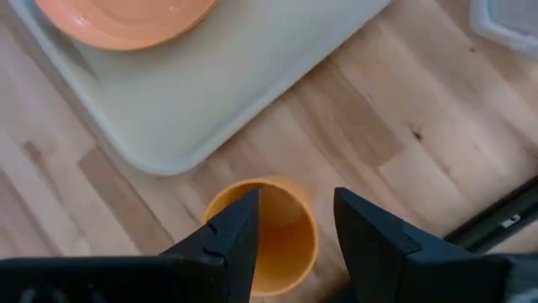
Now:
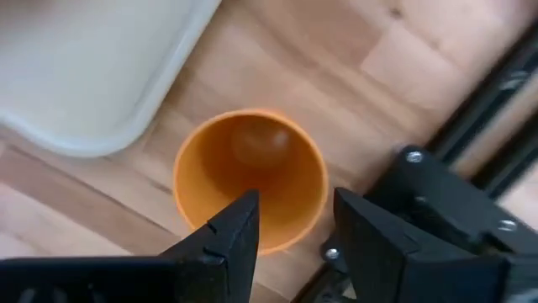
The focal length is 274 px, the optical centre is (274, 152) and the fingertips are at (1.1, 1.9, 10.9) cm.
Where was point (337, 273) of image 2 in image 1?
out of view
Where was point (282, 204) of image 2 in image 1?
[285, 256]
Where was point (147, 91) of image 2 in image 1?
[209, 137]
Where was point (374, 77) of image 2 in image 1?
[388, 180]
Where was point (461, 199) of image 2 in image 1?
out of view
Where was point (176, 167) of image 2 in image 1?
[210, 205]
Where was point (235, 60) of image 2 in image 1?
[281, 134]
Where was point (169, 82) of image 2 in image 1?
[229, 134]
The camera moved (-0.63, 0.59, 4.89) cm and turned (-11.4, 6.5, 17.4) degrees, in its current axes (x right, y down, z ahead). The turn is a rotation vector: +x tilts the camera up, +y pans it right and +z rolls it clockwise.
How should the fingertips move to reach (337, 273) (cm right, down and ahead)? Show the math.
Same point in image 1: out of view, so can't triangulate
Estimated depth ≈ 25.1 cm
Right of the camera ≈ 5.9 cm
Down from the camera ≈ 11.2 cm
Offset = (right, down, depth) − fingertips = (5.9, 11.2, 25.1) − (1.1, 1.9, 10.9) = (4.8, 9.3, 14.2) cm
Is that point where the fingertips would close? no
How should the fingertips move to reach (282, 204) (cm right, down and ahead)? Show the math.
Same point in image 1: (285, 256)
Lens distortion: small
Without the rotation = (285, 256) rotated by (11.4, -6.5, -17.4) degrees = (275, 195)
Shift in y = 195 − 204 = -9 px, too small to triangulate
Estimated depth ≈ 19.1 cm
Right of the camera = (x − centre x) × depth / focal length = (282 − 274) × 19.1 / 274 = 0.6 cm
Down from the camera = (y − centre y) × depth / focal length = (204 − 152) × 19.1 / 274 = 3.6 cm
Offset = (right, down, depth) − fingertips = (0.6, 3.6, 19.1) − (1.1, 1.9, 10.9) = (-0.5, 1.7, 8.2) cm
Is that point where the fingertips would close? no
